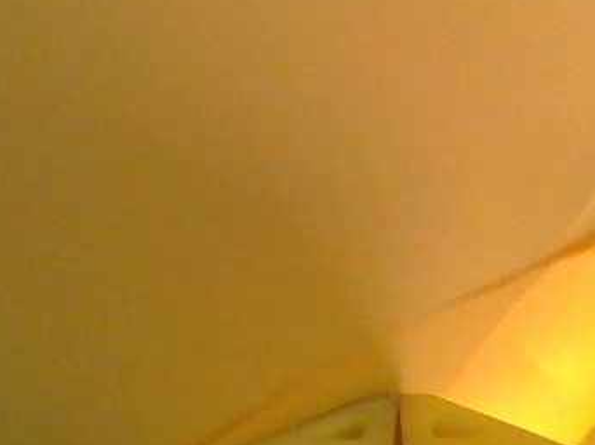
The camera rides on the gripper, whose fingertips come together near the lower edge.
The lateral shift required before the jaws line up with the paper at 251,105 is 0.5 inches left.
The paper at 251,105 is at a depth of 2.6 inches.
